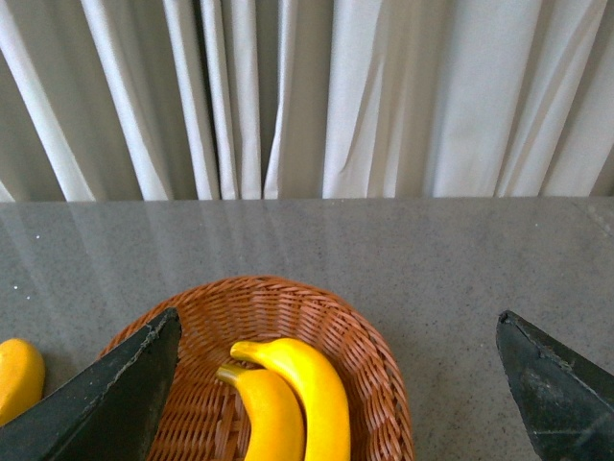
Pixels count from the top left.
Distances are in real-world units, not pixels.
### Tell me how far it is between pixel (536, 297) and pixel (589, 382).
16.9 inches

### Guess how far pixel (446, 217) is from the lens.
23.4 inches

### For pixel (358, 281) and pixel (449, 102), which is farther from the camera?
pixel (449, 102)

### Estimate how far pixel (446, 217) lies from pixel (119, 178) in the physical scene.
22.4 inches

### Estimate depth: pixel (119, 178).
27.0 inches

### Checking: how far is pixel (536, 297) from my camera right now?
17.4 inches

